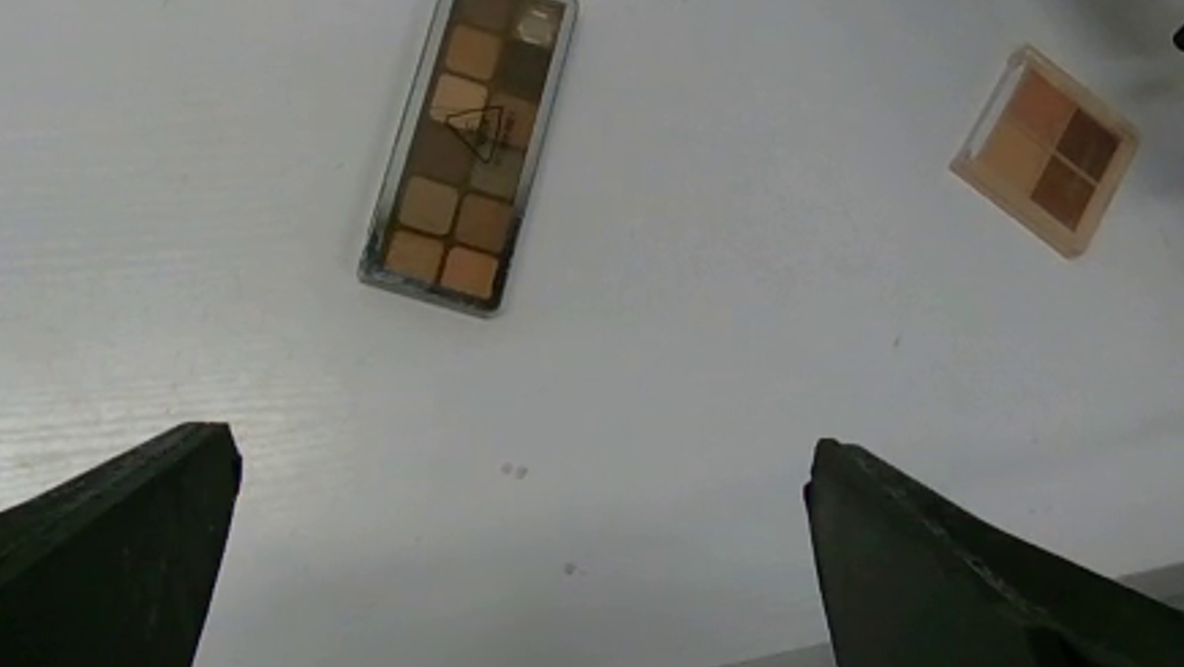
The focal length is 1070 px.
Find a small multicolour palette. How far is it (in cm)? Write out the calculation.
Location: (445, 224)
Edge pixels: (402, 117), (536, 154)
Size in the image = √((536 - 402)² + (154 - 117)²) = 139 px
Actual size ≈ 5.1 cm
Distance = focal length · actual size / size in the image = 1070 · 5.1 / 139 = 39.3 cm
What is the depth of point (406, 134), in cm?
38.6
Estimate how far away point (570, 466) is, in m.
0.388
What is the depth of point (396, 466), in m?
0.373
